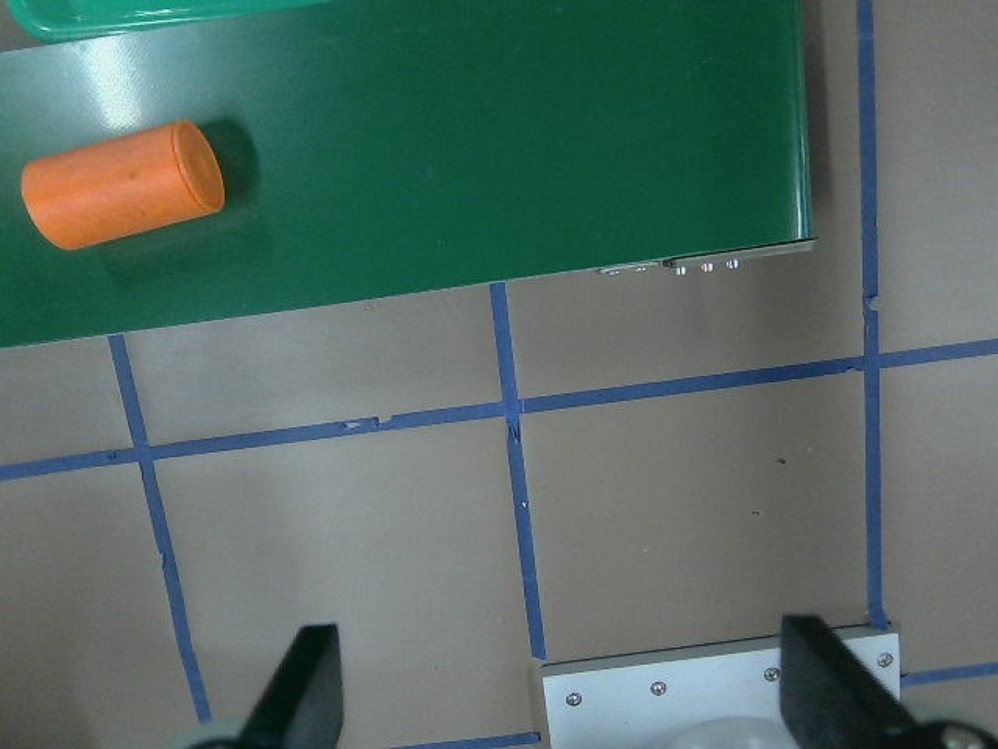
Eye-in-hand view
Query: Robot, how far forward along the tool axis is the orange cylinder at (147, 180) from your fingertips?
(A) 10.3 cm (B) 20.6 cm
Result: (B) 20.6 cm
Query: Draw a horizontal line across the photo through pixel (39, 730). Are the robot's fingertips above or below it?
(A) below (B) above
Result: (B) above
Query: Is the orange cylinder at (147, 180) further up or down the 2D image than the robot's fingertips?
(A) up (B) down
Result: (A) up
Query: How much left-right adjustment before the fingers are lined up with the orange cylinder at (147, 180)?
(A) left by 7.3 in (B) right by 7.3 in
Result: (A) left by 7.3 in
